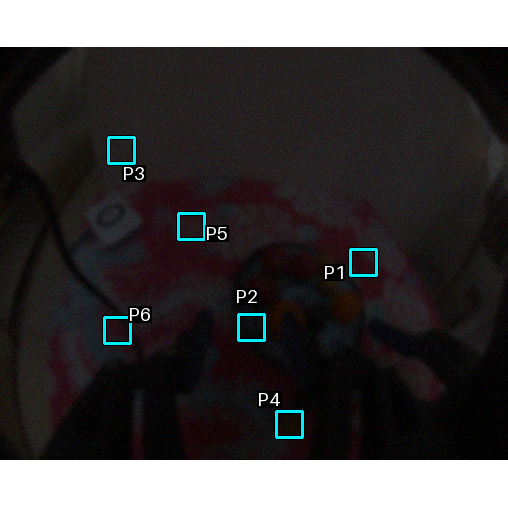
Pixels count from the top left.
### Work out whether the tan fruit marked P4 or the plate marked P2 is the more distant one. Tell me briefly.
The plate, I'd say.

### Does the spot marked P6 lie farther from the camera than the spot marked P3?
No

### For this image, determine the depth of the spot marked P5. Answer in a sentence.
I'd estimate 23.2 cm.

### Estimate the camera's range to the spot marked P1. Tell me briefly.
Close to 25.3 cm.

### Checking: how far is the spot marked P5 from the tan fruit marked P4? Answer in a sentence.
My estimate is 23.2 cm.

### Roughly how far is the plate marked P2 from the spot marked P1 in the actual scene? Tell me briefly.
20.2 cm or so.

